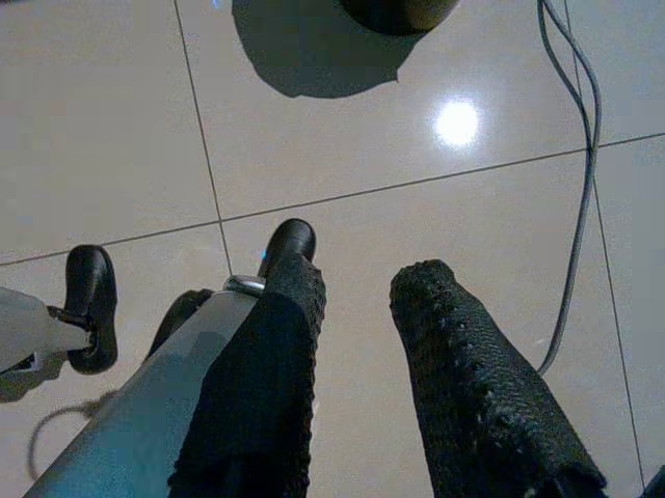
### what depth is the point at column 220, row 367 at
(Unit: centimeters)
6.4 cm.

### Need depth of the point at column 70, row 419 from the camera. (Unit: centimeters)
62.3 cm.

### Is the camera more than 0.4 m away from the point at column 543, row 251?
Yes.

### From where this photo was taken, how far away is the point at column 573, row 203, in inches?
25.4 in.

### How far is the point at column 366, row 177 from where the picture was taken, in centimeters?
63.3 cm.

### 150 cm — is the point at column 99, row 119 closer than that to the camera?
Yes.

